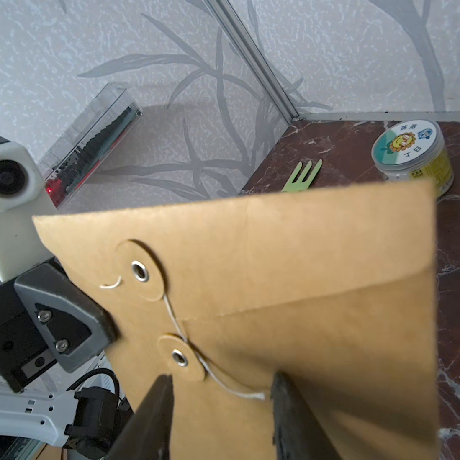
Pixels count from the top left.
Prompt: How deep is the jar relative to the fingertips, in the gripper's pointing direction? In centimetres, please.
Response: 32.4 centimetres.

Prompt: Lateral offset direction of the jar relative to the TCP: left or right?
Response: Right.

